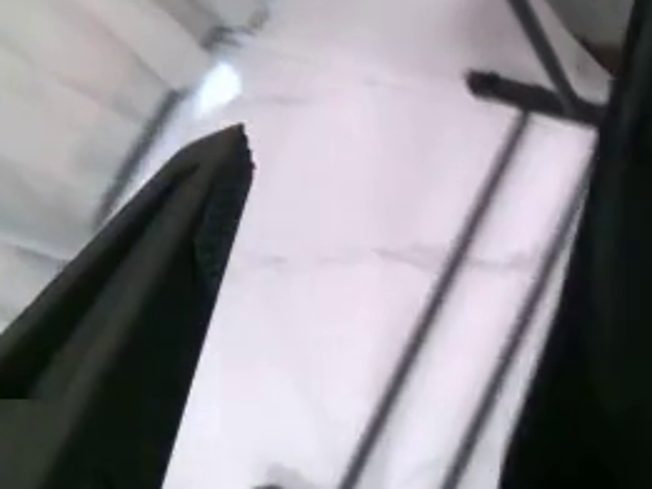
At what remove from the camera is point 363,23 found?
1.522 m

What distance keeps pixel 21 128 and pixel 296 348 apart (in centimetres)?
60.4

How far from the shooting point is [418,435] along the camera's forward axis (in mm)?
1175

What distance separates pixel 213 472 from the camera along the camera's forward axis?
1327 millimetres

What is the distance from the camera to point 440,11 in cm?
144.1

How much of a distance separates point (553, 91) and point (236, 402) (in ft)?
2.316

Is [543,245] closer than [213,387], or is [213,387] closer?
[543,245]

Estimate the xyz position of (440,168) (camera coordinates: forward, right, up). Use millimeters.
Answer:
(1320, 192, 124)

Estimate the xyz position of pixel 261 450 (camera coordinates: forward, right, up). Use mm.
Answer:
(1300, -87, -309)

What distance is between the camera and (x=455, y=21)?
1.417 m

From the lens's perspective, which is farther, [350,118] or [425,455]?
[350,118]

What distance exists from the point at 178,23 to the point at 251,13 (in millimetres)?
157

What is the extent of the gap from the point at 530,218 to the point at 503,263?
0.266ft

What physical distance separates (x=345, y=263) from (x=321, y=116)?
30.1 cm

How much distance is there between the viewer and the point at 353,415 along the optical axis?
4.067ft

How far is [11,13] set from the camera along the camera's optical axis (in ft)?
4.555

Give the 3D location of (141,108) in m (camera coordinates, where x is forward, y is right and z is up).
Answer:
(1.637, -0.340, 0.263)

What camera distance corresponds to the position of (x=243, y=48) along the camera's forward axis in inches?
65.10

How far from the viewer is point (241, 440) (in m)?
1.323

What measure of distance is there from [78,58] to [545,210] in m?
0.862
